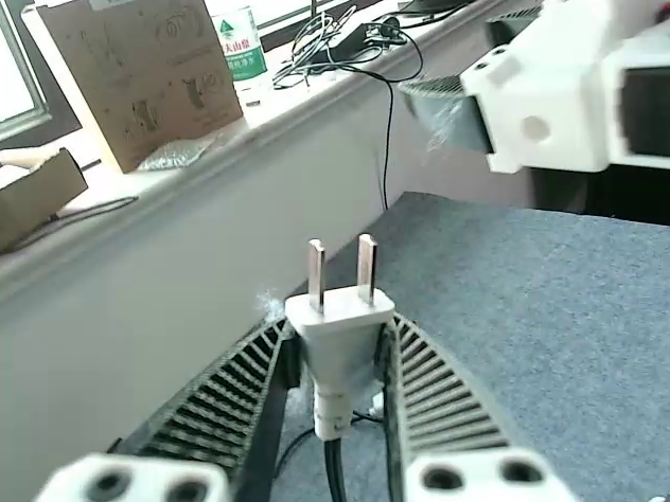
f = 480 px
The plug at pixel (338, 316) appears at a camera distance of 12.1 cm.
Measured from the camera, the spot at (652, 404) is 43.8 cm away.
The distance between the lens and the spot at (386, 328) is 12.0 cm.
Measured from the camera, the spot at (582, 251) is 63.5 cm away.
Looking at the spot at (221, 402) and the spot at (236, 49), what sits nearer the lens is the spot at (221, 402).
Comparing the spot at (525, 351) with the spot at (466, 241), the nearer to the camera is the spot at (525, 351).
